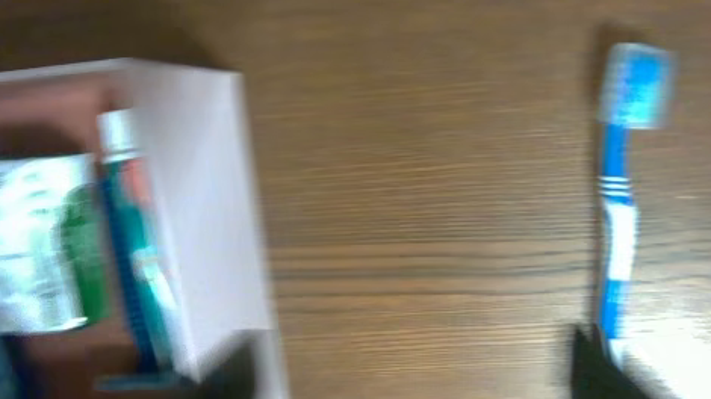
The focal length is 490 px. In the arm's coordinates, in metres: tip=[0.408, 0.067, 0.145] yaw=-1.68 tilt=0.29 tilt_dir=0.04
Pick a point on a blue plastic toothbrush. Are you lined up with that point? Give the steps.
Blue plastic toothbrush: at (636, 92)
Going straight down, the gripper lands at: (410, 202)
Error right in the image ≈ 0.101 m
Error up in the image ≈ 0.054 m
Image right, in the arm's axes = (cos(yaw), sin(yaw)) = (cos(-1.68), sin(-1.68)) = (-0.109, -0.994)
Image up, in the arm's axes = (-sin(yaw), cos(yaw)) = (0.994, -0.109)
Move = error right · image right + error up · image up = 0.101 · (-0.109, -0.994) + 0.054 · (0.994, -0.109) = (0.043, -0.106) m
Target = tip + move = (0.408, 0.067) + (0.043, -0.106) = (0.451, -0.039) m
Distance to move = √(0.043² + (-0.106)²) = 0.114 m
Lined up (within 0.02 m)? 0.114 ≥ 0.02, so no
